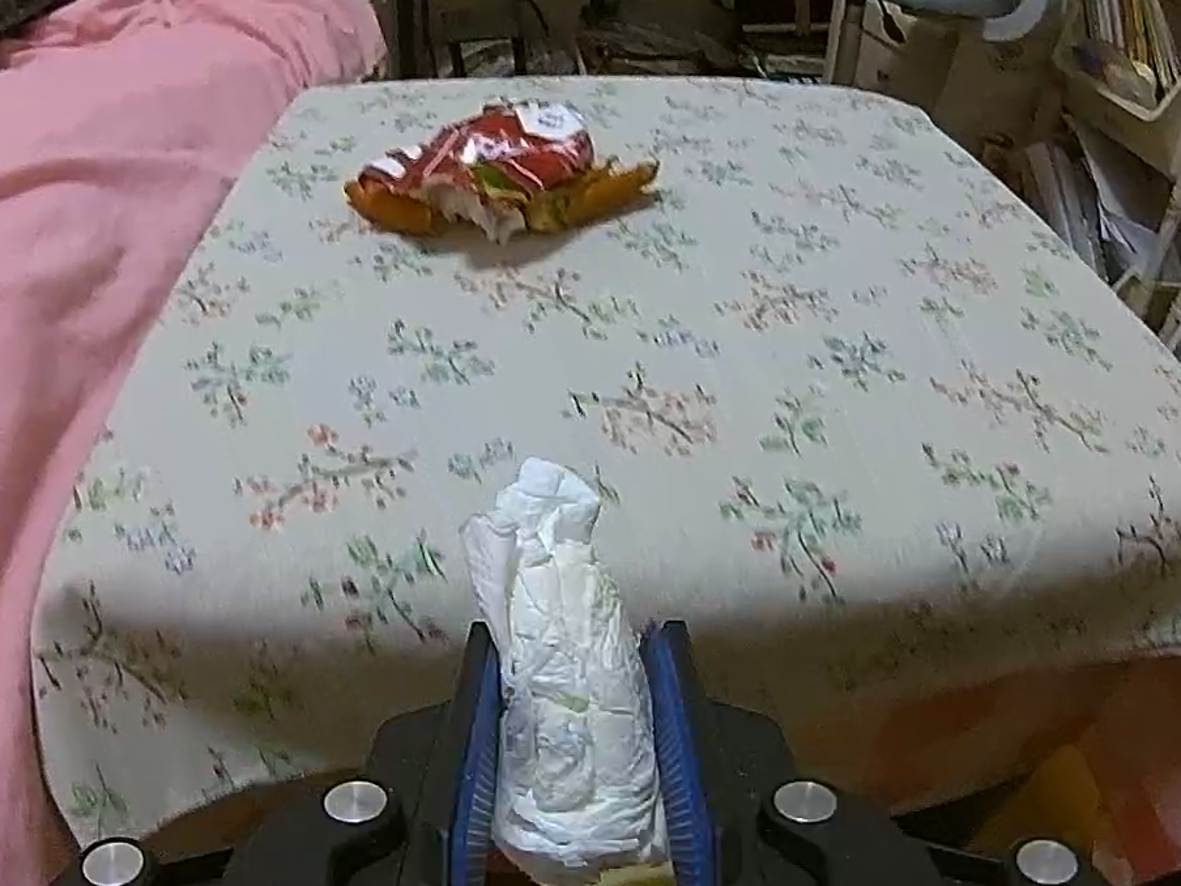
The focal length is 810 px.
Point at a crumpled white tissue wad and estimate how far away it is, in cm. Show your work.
Position in the image: (566, 682)
Opposite edges: (500, 680), (641, 663)
Apparent span = sqrt((641 - 500)^2 + (680 - 663)^2) = 142 px
Actual span: about 2.0 cm
Distance from the camera = focal length * actual span / apparent span = 810 * 2.0 / 142 = 11.4 cm
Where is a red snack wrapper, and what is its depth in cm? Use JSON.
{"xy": [507, 170], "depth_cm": 34.4}
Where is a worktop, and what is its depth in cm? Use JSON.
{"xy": [840, 405], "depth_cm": 28.9}
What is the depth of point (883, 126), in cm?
54.3
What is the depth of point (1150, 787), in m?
0.331
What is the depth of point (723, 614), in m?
0.228
